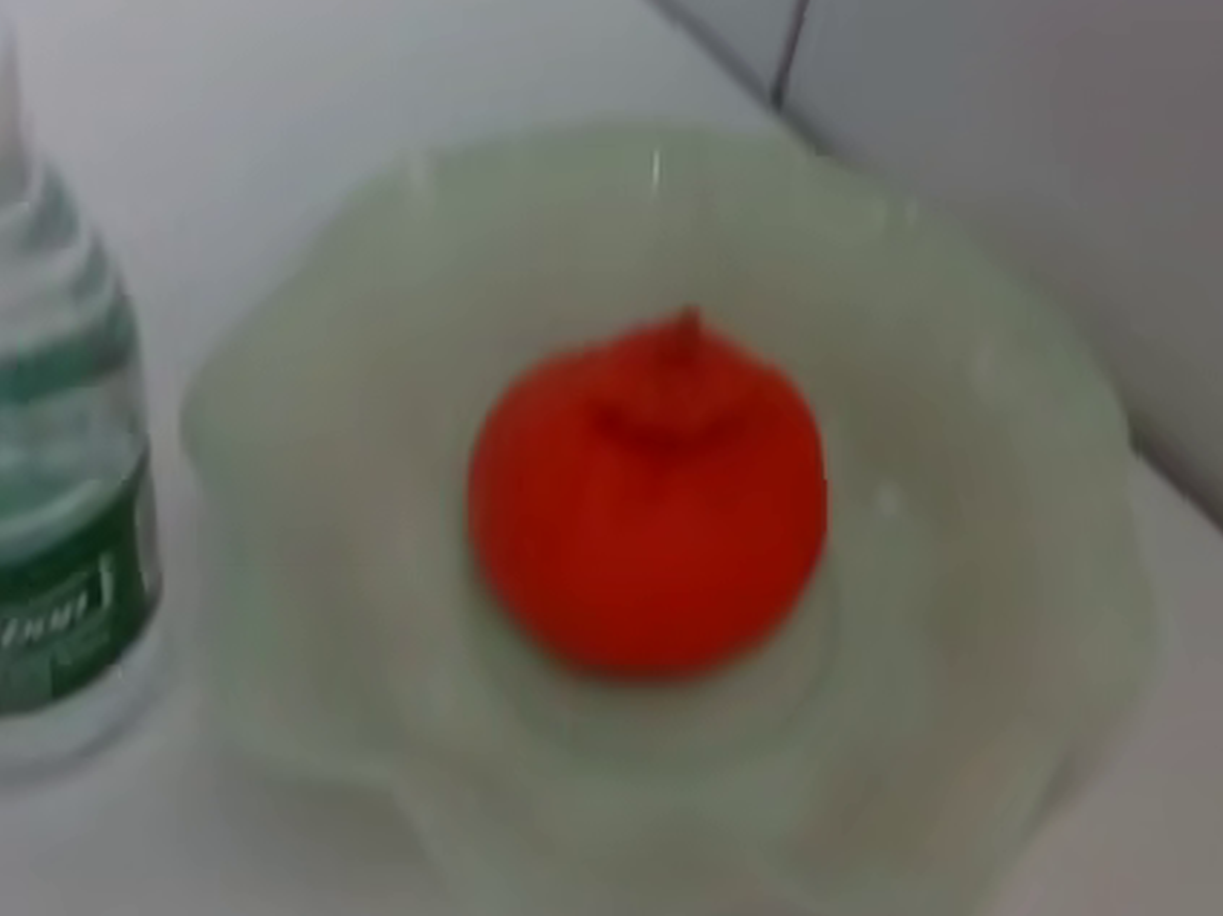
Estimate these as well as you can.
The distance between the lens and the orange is 393 millimetres.
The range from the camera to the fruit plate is 448 millimetres.
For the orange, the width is 86 millimetres.
